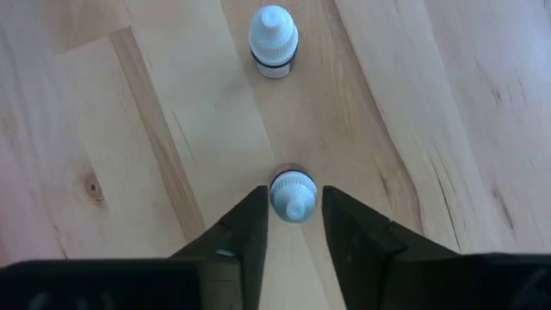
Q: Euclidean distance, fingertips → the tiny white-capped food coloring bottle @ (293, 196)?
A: 12mm
